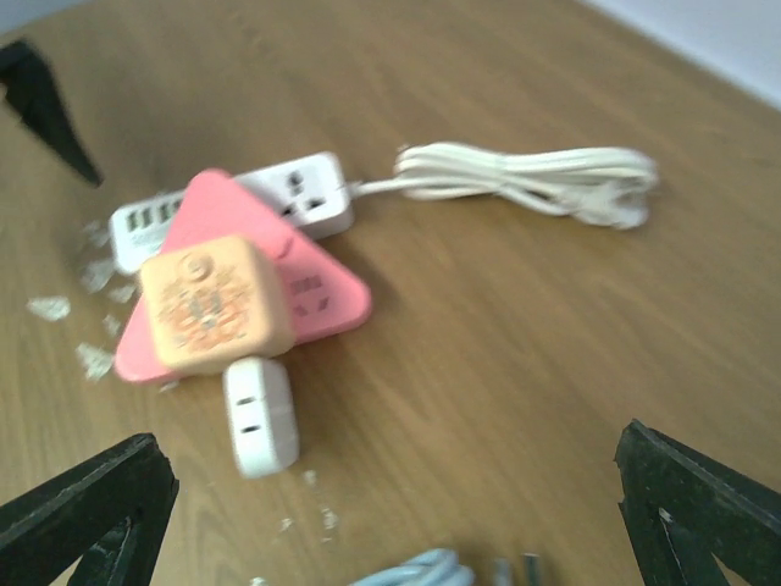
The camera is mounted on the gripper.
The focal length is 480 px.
> Camera's-eye view: which sideways move, right or left, would risk hitting the white plug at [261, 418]?
Left.
> If a spotlight crossed the photo starting at the left edge, would it light the white plug after or before lighting the centre?
Before.
